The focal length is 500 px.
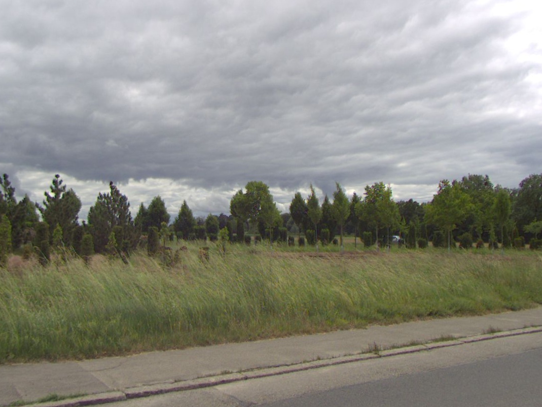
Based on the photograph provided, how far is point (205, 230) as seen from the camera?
55.7 m

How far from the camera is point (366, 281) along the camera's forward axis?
10.8m

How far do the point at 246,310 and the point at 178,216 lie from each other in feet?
157

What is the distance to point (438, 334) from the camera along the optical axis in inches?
311

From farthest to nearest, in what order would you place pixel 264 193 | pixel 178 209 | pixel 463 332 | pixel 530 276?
pixel 178 209
pixel 264 193
pixel 530 276
pixel 463 332

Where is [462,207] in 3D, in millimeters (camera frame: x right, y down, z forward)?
(13709, 332, 38781)

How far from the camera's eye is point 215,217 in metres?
56.2

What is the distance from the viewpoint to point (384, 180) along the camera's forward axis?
3711 centimetres

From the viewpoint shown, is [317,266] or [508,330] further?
[317,266]

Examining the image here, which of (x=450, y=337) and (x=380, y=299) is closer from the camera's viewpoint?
(x=450, y=337)

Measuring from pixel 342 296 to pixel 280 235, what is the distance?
41285 mm

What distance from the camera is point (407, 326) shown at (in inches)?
334

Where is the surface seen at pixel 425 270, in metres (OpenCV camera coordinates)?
(4.14, 1.77, 14.23)

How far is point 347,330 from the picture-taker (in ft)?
25.9

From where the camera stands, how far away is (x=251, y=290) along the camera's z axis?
8.42 metres

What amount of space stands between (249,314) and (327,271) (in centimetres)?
336

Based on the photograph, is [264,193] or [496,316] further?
[264,193]

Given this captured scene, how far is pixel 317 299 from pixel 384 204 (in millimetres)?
28181

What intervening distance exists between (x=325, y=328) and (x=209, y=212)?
48.7m

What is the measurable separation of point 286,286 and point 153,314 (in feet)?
8.68

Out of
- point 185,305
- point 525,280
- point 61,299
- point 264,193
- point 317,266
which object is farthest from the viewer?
point 264,193

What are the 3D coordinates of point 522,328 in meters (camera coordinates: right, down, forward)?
(4.16, 2.02, 8.93)

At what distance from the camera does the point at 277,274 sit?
9.14m
